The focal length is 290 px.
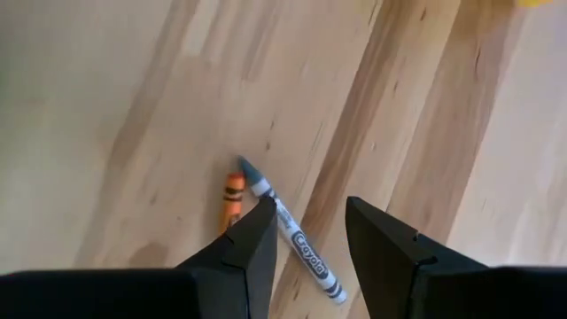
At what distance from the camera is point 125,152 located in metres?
0.134

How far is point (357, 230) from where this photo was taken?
3.57 inches

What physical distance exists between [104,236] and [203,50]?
99 mm

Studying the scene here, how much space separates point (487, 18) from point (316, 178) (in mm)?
139

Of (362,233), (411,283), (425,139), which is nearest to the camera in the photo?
(411,283)

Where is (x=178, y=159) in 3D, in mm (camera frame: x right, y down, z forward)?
(-53, 0, 138)

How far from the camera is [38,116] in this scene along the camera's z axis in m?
0.127

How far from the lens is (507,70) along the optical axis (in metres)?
0.171

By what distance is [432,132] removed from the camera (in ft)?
0.535

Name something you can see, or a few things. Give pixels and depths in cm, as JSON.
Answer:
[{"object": "grey-blue crayon", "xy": [291, 232], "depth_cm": 14.3}, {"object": "orange crayon", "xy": [232, 197], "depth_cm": 13.7}, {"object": "desk", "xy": [133, 105], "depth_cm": 13.4}]

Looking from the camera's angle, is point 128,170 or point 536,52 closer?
point 128,170

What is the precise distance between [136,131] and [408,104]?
142 millimetres

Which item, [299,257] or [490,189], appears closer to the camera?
[299,257]

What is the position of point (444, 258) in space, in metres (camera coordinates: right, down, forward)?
(0.034, 0.021, 0.062)

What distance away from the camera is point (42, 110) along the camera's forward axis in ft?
0.416

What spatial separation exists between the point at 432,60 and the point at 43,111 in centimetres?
19.7

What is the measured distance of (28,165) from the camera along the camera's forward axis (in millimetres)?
127

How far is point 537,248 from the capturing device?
0.179 meters
